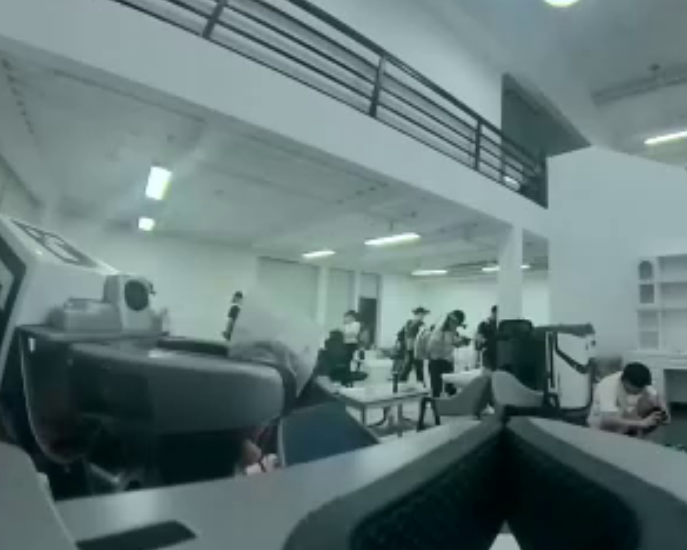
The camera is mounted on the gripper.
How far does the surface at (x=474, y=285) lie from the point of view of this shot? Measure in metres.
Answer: 7.66
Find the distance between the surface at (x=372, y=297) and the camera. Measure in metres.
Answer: 8.78
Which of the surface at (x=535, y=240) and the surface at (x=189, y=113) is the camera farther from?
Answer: surface at (x=535, y=240)
